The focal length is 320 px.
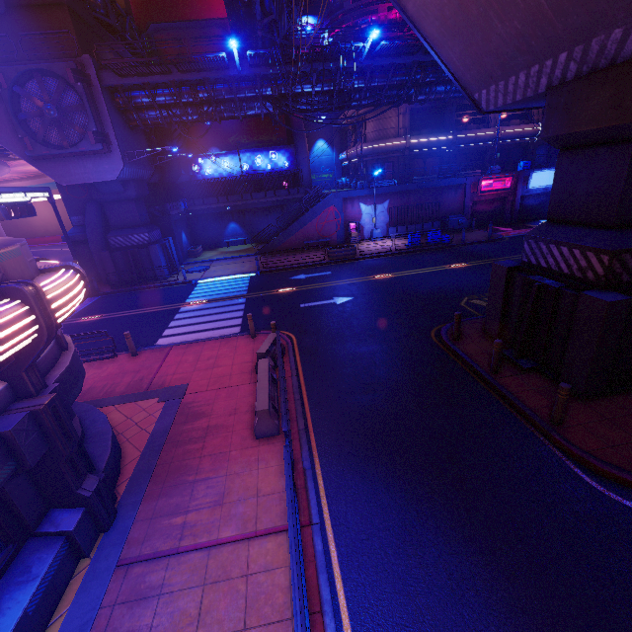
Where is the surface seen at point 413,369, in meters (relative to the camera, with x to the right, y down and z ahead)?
(3.21, 1.78, 10.43)

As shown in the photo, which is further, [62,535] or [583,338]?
[583,338]

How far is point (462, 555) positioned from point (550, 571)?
4.21 feet

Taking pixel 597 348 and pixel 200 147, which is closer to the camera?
pixel 597 348

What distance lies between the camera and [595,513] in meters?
5.73

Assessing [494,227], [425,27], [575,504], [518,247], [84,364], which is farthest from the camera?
[494,227]

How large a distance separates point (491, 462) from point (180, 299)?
18584 millimetres

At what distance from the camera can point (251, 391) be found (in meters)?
9.92

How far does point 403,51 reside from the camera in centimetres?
1959

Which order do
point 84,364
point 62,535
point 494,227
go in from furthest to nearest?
point 494,227, point 84,364, point 62,535

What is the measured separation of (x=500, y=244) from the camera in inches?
969

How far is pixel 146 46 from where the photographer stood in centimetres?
3362

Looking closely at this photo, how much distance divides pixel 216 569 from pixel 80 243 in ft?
90.4

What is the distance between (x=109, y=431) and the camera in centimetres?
786

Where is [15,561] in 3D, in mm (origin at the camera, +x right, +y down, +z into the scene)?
(-4788, 3907, 5031)

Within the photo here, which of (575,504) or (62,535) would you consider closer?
(62,535)

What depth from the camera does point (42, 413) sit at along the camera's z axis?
502 centimetres

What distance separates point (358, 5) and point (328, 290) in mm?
26383

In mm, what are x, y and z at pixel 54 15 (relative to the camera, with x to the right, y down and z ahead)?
(-16583, -19091, 20062)

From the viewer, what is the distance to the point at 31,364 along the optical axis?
532cm

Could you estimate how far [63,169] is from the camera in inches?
747

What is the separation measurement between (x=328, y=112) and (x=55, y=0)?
59.3 feet

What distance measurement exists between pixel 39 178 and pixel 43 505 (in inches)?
2692
